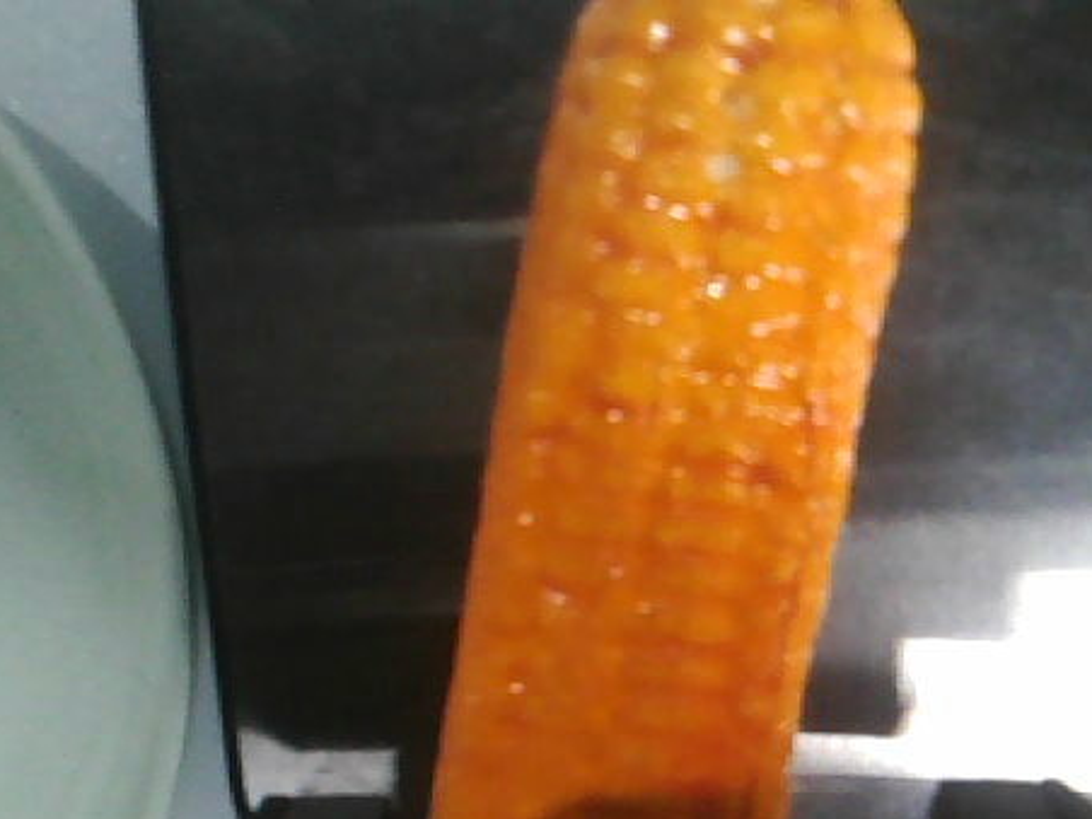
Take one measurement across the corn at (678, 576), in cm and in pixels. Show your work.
Real span ≈ 3.3 cm
Edge pixels: (476, 541), (821, 601)
Apparent span = √((821 - 476)² + (601 - 541)²) = 350 px
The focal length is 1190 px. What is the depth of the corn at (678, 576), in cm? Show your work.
Distance from the camera = focal length · real span / apparent span = 1190 · 3.3 / 350 = 11.2 cm
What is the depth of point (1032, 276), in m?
0.14
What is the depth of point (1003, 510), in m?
0.14
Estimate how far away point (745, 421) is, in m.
0.10
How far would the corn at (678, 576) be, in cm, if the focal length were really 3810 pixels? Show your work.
Distance from the camera = focal length · real span / apparent span = 3810 · 3.3 / 350 = 35.9 cm
